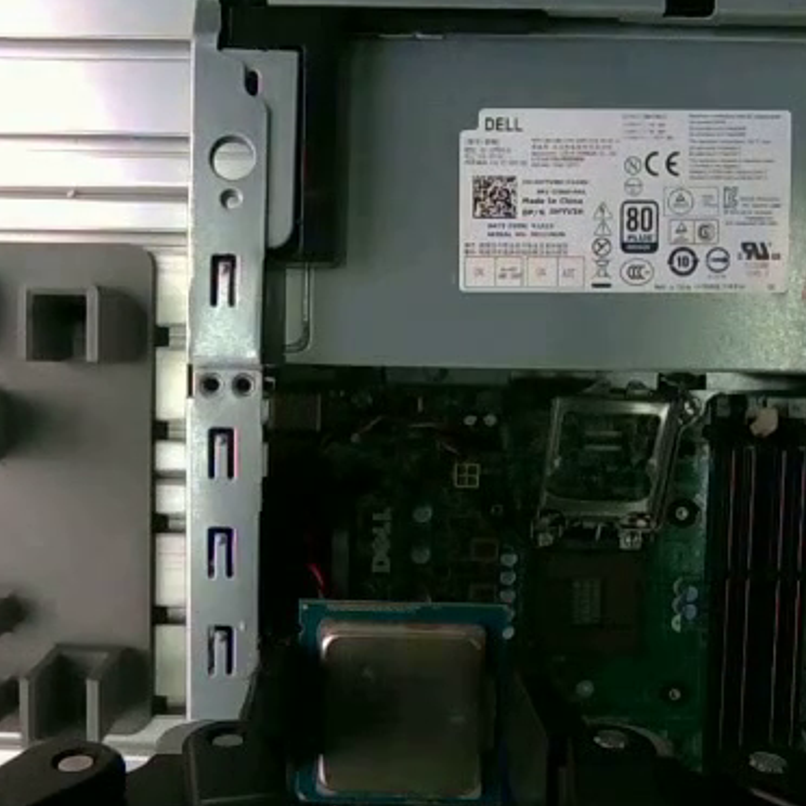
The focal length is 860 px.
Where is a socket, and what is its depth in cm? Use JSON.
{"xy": [612, 460], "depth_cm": 34.5}
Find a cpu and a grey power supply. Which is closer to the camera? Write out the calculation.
Cpu: at (399, 705), depth ≈ 15.3 cm
Grey power supply: at (590, 196), depth ≈ 20.1 cm
Compare the depths: 15.3 < 20.1
Closer to the camera: cpu
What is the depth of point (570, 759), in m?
0.109
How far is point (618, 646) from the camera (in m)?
0.348
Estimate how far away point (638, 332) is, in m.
0.203
